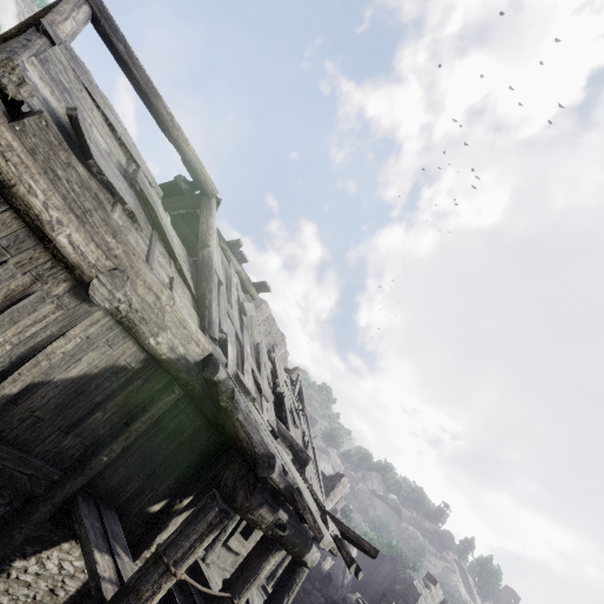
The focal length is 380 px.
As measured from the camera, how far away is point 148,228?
598 centimetres

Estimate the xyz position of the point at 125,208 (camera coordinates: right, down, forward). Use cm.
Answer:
(-256, -135, 523)

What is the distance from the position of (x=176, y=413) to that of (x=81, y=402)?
1744 millimetres

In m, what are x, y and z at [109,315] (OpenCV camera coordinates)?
(-2.72, 0.18, 5.15)

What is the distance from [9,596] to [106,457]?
246cm

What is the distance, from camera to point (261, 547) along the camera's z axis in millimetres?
6620

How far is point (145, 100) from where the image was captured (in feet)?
27.2

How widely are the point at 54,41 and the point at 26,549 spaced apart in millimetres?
7350

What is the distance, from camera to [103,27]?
7262mm

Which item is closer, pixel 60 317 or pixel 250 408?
pixel 60 317

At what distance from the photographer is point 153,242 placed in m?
5.90

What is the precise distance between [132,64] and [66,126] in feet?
15.0

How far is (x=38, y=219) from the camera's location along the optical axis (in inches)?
158

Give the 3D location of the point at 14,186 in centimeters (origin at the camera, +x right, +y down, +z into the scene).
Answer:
(-302, -121, 373)

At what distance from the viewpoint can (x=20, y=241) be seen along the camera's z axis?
13.3 ft

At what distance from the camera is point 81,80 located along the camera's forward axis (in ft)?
17.0

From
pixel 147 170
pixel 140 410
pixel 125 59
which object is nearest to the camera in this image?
pixel 140 410

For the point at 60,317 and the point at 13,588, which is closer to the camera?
the point at 60,317

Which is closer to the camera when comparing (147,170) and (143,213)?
(143,213)

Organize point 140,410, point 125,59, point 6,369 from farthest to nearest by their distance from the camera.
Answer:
1. point 125,59
2. point 140,410
3. point 6,369

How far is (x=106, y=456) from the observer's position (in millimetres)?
5898

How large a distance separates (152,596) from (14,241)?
14.6 ft

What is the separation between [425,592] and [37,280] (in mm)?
27589
